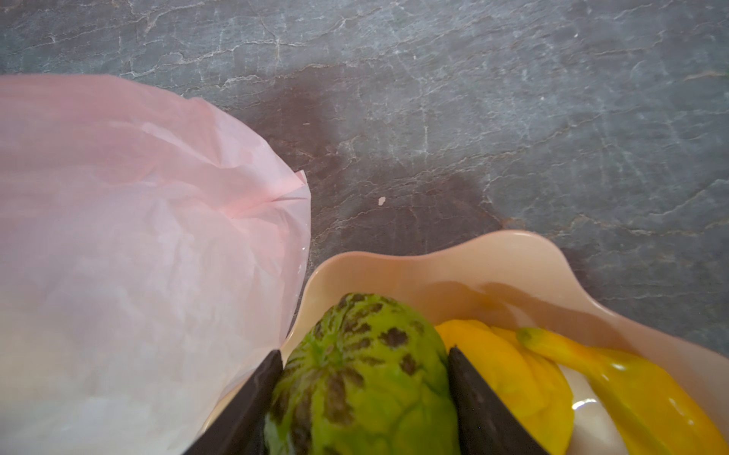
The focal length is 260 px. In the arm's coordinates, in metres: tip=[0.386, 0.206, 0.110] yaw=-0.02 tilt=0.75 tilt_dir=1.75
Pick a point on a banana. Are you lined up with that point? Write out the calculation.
Banana: pixel (631, 386)
Where the gripper would land if lowered vertically: (357, 367)
Gap right in the picture ≈ 0.106 m
Gap up in the picture ≈ -0.010 m
Picture right, in the arm's axes = (cos(yaw), sin(yaw)) = (cos(-0.02), sin(-0.02)) = (1.000, -0.020)
Picture up, in the arm's axes = (-sin(yaw), cos(yaw)) = (0.020, 1.000)
Move = gap right × picture right + gap up × picture up = 0.106 × (1.000, -0.020) + (-0.010) × (0.020, 1.000) = (0.106, -0.012) m
Goal = tip + move = (0.386, 0.206) + (0.106, -0.012) = (0.492, 0.194) m
Distance to move = √(0.106² + (-0.012)²) = 0.107 m
Lined up (within 0.02 m)? 0.107 ≥ 0.02, so no
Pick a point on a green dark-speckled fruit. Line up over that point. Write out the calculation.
Green dark-speckled fruit: pixel (363, 378)
Where the gripper would land if lowered vertically: (357, 367)
Gap right in the picture ≈ 0.007 m
Gap up in the picture ≈ 0.003 m
Picture right, in the arm's axes = (cos(yaw), sin(yaw)) = (cos(-0.02), sin(-0.02)) = (1.000, -0.020)
Picture up, in the arm's axes = (-sin(yaw), cos(yaw)) = (0.020, 1.000)
Move = gap right × picture right + gap up × picture up = 0.007 × (1.000, -0.020) + 0.003 × (0.020, 1.000) = (0.007, 0.003) m
Goal = tip + move = (0.386, 0.206) + (0.007, 0.003) = (0.393, 0.209) m
Distance to move = √(0.007² + 0.003²) = 0.008 m
Already lined up (within 0.02 m)? 0.008 < 0.02, so yes
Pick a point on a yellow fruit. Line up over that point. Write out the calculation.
Yellow fruit: pixel (501, 366)
Where the gripper would land if lowered vertically: (357, 367)
Gap right in the picture ≈ 0.056 m
Gap up in the picture ≈ -0.003 m
Picture right, in the arm's axes = (cos(yaw), sin(yaw)) = (cos(-0.02), sin(-0.02)) = (1.000, -0.020)
Picture up, in the arm's axes = (-sin(yaw), cos(yaw)) = (0.020, 1.000)
Move = gap right × picture right + gap up × picture up = 0.056 × (1.000, -0.020) + (-0.003) × (0.020, 1.000) = (0.056, -0.004) m
Goal = tip + move = (0.386, 0.206) + (0.056, -0.004) = (0.442, 0.202) m
Distance to move = √(0.056² + (-0.004)²) = 0.056 m
Already lined up (within 0.02 m)? 0.056 ≥ 0.02, so no
